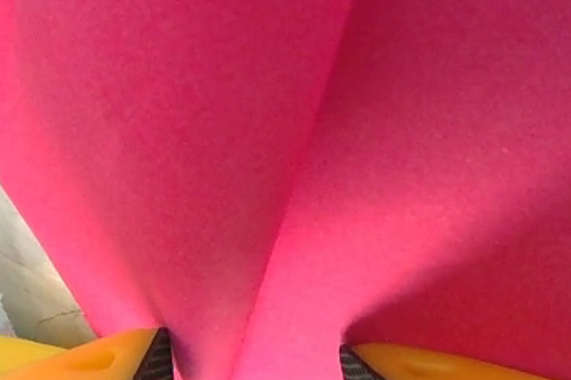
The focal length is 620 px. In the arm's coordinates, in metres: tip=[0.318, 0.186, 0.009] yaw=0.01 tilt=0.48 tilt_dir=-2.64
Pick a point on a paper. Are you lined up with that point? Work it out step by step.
Paper: pixel (390, 32)
Spot straight below the gripper: (270, 352)
Offset right in the image ≈ 0.012 m
Offset up in the image ≈ 0.058 m
Image right, in the arm's axes = (cos(yaw), sin(yaw)) = (cos(0.01), sin(0.01)) = (1.000, 0.010)
Image up, in the arm's axes = (-sin(yaw), cos(yaw)) = (-0.010, 1.000)
Move = offset right · image right + offset up · image up = 0.012 · (1.000, 0.010) + 0.058 · (-0.010, 1.000) = (0.011, 0.058) m
Goal = tip + move = (0.318, 0.186) + (0.011, 0.058) = (0.329, 0.244) m
Distance to move = √(0.011² + 0.058²) = 0.059 m
Lined up (within 0.02 m)? 0.059 ≥ 0.02, so no
